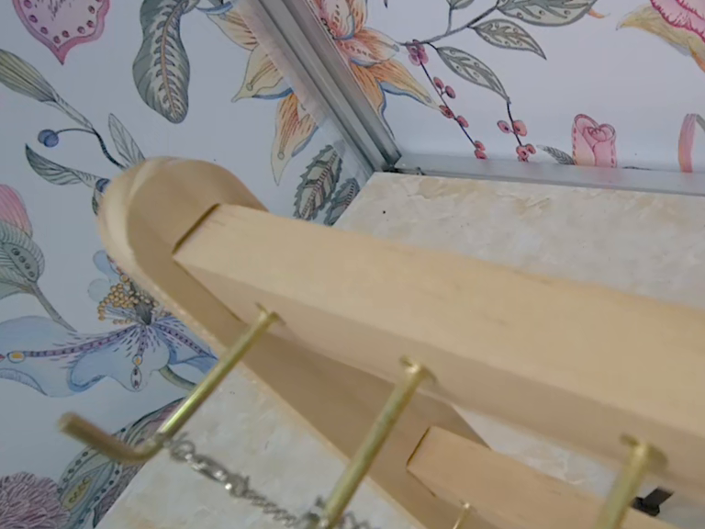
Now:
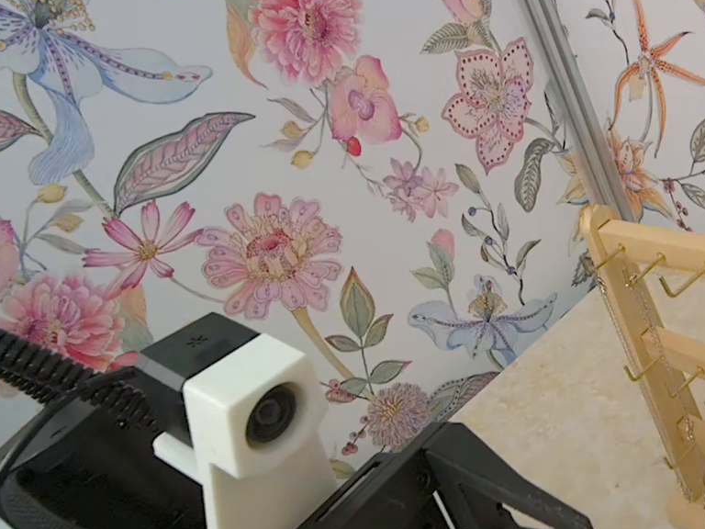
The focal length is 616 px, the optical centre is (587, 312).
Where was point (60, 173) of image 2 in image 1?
out of view
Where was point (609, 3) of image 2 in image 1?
out of view
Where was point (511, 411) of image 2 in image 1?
[216, 484]
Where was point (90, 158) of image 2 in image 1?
out of view
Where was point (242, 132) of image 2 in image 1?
out of view
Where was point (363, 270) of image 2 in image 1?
out of view
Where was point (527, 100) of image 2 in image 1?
out of view
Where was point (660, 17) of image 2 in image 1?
out of view
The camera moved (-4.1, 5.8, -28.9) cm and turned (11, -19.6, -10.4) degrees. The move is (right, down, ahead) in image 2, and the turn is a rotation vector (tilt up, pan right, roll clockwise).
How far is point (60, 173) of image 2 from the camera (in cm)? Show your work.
In image 1: out of view, so can't triangulate
Estimated depth ≈ 59.6 cm
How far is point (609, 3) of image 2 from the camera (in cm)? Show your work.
In image 1: out of view, so can't triangulate
Estimated depth ≈ 79.8 cm
